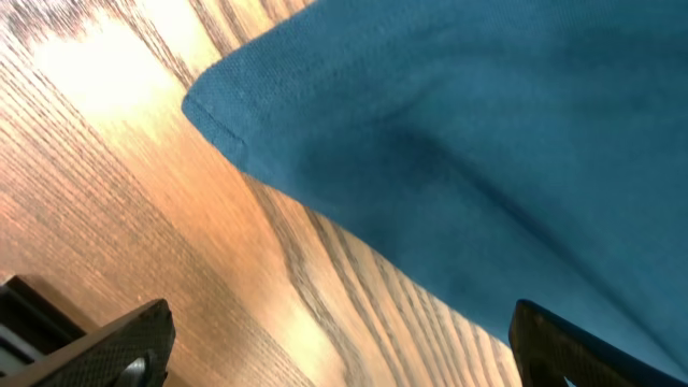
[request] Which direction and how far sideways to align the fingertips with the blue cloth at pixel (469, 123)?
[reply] 1.9 inches to the right or so.
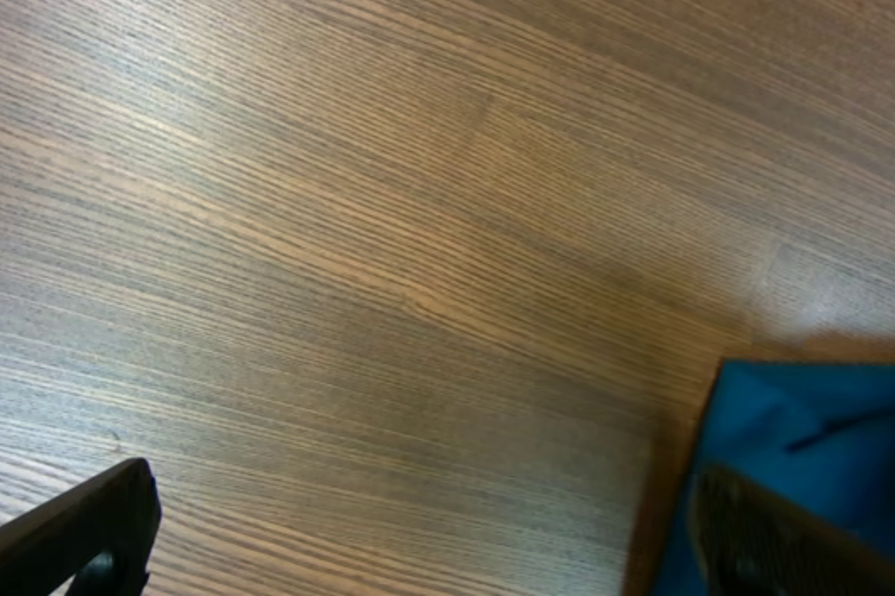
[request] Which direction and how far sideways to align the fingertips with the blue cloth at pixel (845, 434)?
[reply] 8.5 inches to the right or so.
